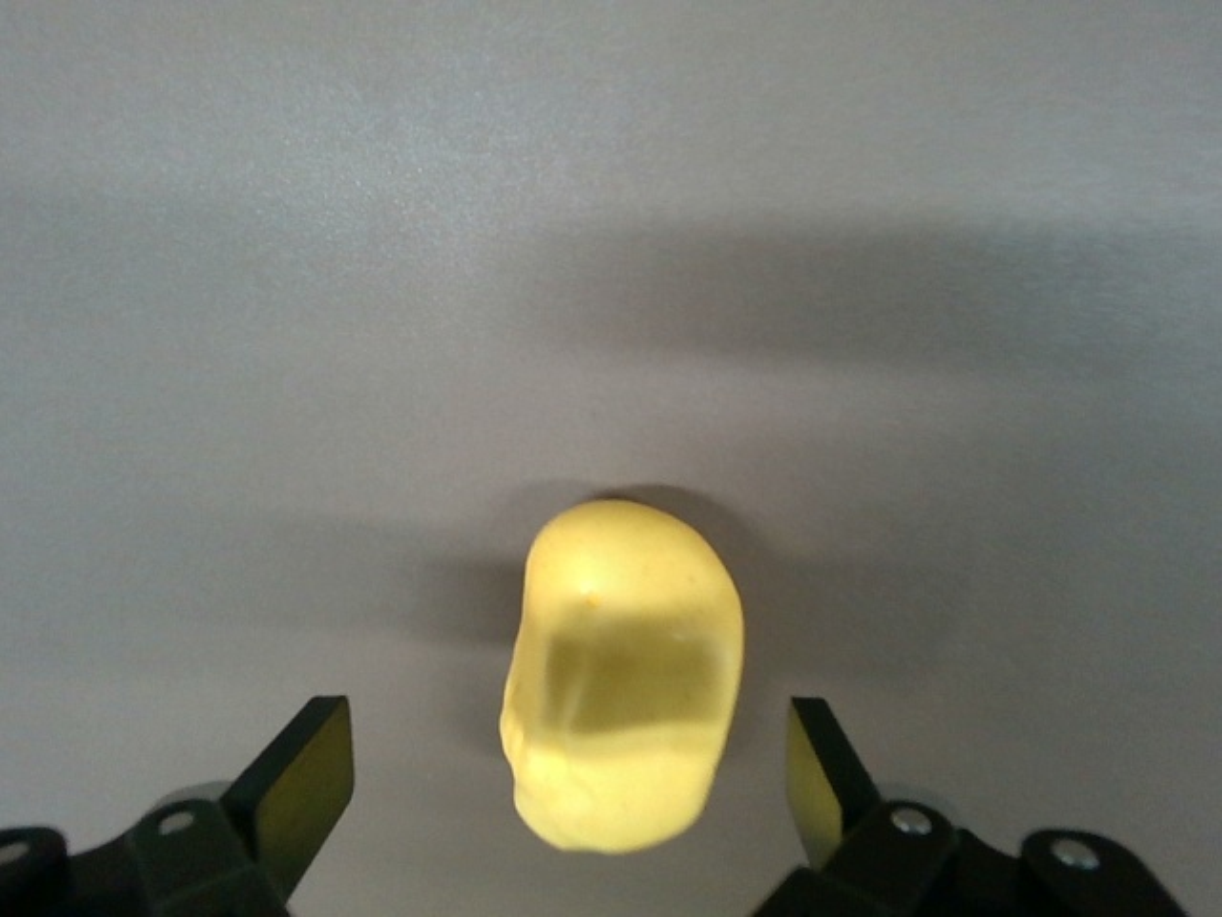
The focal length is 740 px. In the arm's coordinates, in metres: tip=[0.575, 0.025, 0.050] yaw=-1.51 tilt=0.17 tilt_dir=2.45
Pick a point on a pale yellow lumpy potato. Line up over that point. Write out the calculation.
Pale yellow lumpy potato: at (621, 688)
Spot straight below the gripper: (570, 746)
Gap right in the image ≈ 0.012 m
Gap up in the image ≈ 0.015 m
Image right, in the arm's axes = (cos(yaw), sin(yaw)) = (cos(-1.51), sin(-1.51)) = (0.061, -0.998)
Image up, in the arm's axes = (-sin(yaw), cos(yaw)) = (0.998, 0.061)
Move = gap right * image right + gap up * image up = 0.012 * (0.061, -0.998) + 0.015 * (0.998, 0.061) = (0.016, -0.011) m
New position = tip + move = (0.575, 0.025) + (0.016, -0.011) = (0.591, 0.014) m
Distance to move = sqrt(0.016^2 + (-0.011)^2) = 0.019 m
Lined up before moving (within 0.02 m)? 0.019 < 0.02, so yes
